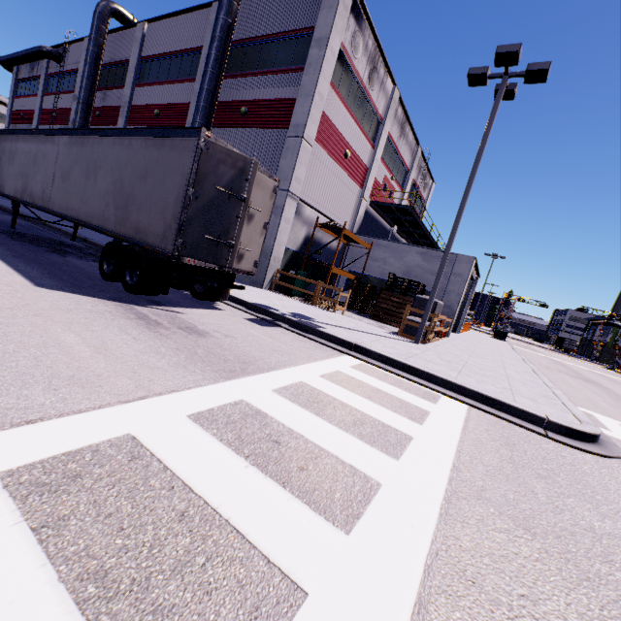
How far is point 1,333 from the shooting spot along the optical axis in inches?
149

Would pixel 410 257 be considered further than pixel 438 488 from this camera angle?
Yes

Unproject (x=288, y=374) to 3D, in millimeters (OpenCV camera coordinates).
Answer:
(-369, 1075, 5250)

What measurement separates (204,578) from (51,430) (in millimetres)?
1720

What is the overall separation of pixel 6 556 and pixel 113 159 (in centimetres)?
958

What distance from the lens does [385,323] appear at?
57.3 ft

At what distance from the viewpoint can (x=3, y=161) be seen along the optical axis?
13.7 m

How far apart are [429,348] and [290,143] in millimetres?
11422

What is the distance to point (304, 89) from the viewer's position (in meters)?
14.7

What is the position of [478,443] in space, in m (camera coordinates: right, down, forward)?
(2.50, 1.98, 4.62)

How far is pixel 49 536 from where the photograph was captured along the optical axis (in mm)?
1677

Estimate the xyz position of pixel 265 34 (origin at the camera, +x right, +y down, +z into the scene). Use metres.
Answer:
(-2.36, -14.46, 16.27)

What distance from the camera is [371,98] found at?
1897 centimetres

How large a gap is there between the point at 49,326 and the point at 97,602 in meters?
4.13

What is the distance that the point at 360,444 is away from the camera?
3.59 meters

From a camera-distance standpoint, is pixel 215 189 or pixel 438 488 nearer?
pixel 438 488

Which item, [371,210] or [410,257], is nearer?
[410,257]

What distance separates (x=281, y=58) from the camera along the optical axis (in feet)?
51.9

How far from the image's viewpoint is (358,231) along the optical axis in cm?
2258

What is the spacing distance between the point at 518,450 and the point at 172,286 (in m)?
9.83

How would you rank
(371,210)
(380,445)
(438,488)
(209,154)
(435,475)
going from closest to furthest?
1. (438,488)
2. (435,475)
3. (380,445)
4. (209,154)
5. (371,210)

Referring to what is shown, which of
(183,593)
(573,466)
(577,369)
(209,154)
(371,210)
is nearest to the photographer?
(183,593)

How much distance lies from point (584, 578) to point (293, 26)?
2093 centimetres
